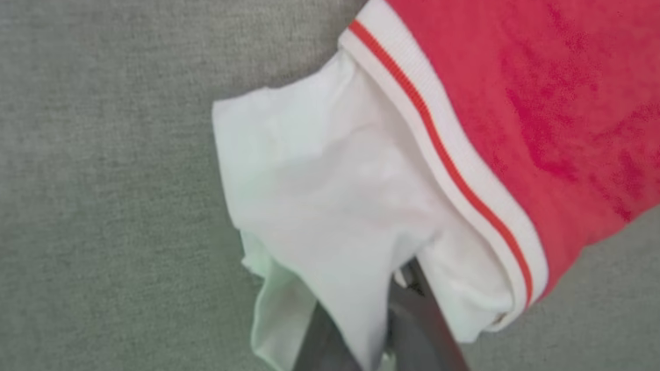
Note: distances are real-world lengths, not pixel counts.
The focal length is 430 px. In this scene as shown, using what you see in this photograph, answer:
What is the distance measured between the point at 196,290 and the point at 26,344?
53mm

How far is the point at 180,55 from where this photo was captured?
131mm

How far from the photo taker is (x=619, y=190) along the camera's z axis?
13.3 centimetres

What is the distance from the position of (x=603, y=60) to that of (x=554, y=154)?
39 mm

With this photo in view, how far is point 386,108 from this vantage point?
127mm

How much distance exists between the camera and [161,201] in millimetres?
134

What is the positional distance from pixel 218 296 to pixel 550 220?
0.349 ft

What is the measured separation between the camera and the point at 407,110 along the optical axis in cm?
12.3

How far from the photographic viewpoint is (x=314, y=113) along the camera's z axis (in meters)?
0.12

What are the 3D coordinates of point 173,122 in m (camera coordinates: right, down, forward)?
(-0.046, -0.019, 0.132)

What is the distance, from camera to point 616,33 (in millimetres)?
137

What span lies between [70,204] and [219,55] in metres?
0.06

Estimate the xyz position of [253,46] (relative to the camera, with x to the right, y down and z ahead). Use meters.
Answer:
(-0.023, -0.043, 0.132)

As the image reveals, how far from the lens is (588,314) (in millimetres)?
157

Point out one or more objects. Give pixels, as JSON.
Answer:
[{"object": "cloth", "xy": [379, 317]}]
